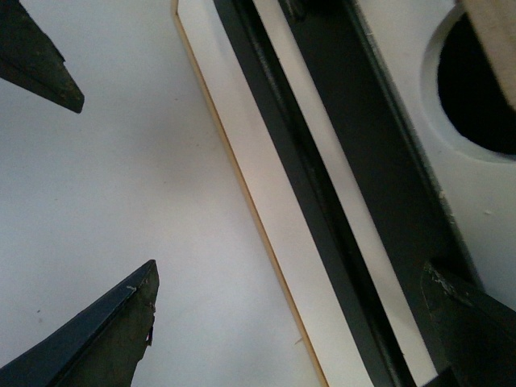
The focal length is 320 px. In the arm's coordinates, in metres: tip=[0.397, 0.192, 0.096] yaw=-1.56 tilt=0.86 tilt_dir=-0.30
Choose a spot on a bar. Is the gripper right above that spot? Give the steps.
Bar: at (306, 185)
Where the gripper would land: (196, 280)
Offset right in the picture ≈ 0.001 m
Offset up in the picture ≈ 0.023 m
Picture right, in the arm's axes = (cos(yaw), sin(yaw)) = (cos(-1.56), sin(-1.56)) = (0.011, -1.000)
Picture up, in the arm's axes = (-sin(yaw), cos(yaw)) = (1.000, 0.011)
Move = offset right · picture right + offset up · picture up = 0.001 · (0.011, -1.000) + 0.023 · (1.000, 0.011) = (0.023, -0.001) m
Target = tip + move = (0.397, 0.192) + (0.023, -0.001) = (0.420, 0.191) m
Distance to move = √(0.023² + (-0.001)²) = 0.023 m
Lined up (within 0.02 m)? 0.023 ≥ 0.02, so no
